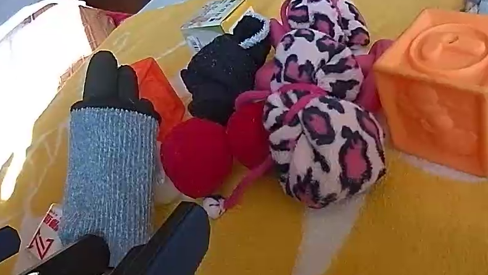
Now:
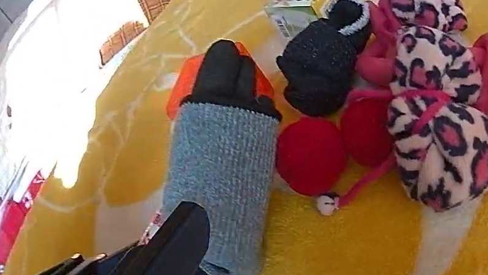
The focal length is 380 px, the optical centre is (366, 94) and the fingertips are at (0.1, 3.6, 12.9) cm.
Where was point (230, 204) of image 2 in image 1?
[110, 199]
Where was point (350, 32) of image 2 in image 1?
[249, 45]
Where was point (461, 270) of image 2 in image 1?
[342, 271]
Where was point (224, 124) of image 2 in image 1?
[102, 124]
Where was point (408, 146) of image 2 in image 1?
[278, 138]
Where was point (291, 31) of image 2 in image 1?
[200, 48]
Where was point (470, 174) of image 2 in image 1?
[338, 163]
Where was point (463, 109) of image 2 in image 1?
[335, 100]
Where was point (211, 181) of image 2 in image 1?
[95, 180]
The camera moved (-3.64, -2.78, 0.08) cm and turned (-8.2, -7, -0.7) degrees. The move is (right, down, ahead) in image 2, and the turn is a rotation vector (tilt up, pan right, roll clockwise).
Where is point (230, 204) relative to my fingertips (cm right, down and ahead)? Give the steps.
Same point in image 1: (110, 199)
Lens distortion: too large to triangulate
Depth ≈ 16.5 cm
Right of the camera ≈ -6.4 cm
Down from the camera ≈ 5.2 cm
Offset = (right, down, depth) − fingertips = (-6.4, 5.2, 16.5) − (0.1, 3.6, 12.9) = (-6.5, 1.6, 3.6) cm
Between the fingers? no
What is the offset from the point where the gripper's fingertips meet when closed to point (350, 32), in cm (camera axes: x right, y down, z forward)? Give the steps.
Same point in image 1: (249, 45)
Lens distortion: too large to triangulate
Depth ≈ 23.9 cm
Right of the camera = (x − centre x) × depth / focal length = (350 − 366) × 23.9 / 380 = -1.0 cm
Down from the camera = (y − centre y) × depth / focal length = (32 − 94) × 23.9 / 380 = -3.9 cm
Offset = (right, down, depth) − fingertips = (-1.0, -3.9, 23.9) − (0.1, 3.6, 12.9) = (-1.1, -7.5, 11.0) cm
Between the fingers? no
